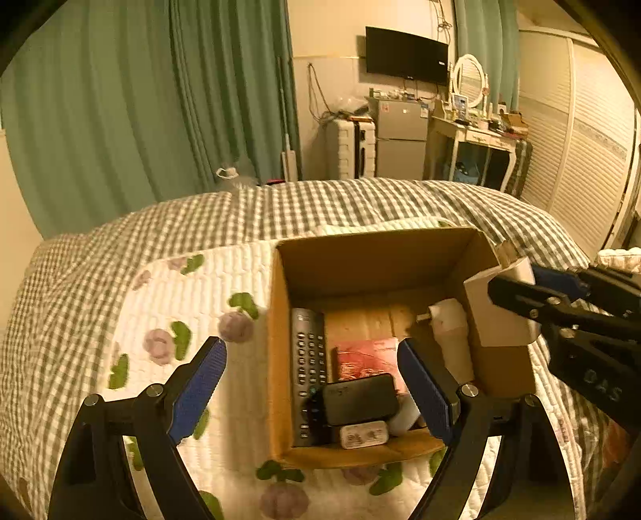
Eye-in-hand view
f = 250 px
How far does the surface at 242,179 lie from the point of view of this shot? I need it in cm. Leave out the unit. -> 142.3
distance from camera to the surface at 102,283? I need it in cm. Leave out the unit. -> 30.8
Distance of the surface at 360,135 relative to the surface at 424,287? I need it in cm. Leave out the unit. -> 148.8
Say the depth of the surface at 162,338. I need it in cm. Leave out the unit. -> 25.9
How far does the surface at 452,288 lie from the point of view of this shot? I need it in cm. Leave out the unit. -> 28.6
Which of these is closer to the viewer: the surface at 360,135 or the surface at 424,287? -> surface at 424,287
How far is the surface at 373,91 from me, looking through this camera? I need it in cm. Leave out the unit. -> 144.2
